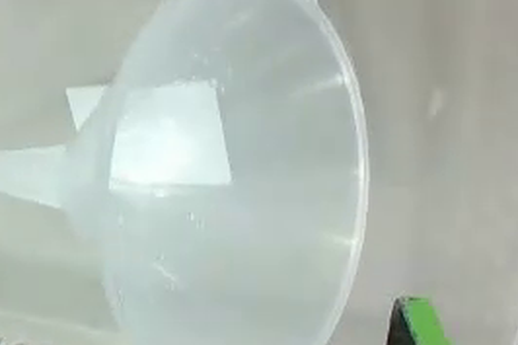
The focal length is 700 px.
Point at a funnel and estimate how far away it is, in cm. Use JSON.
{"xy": [221, 197], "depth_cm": 23.1}
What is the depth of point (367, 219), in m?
0.217
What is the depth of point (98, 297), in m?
0.274
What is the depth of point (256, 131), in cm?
21.6
